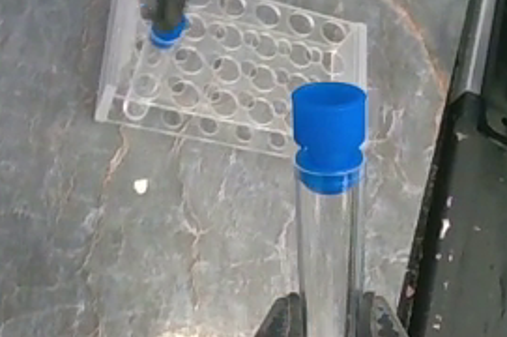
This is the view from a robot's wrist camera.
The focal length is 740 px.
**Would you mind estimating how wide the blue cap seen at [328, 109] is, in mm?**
Looks like 11 mm.

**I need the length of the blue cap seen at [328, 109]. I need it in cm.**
1.9 cm end to end.

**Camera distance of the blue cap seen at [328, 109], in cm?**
Its depth is about 11.8 cm.

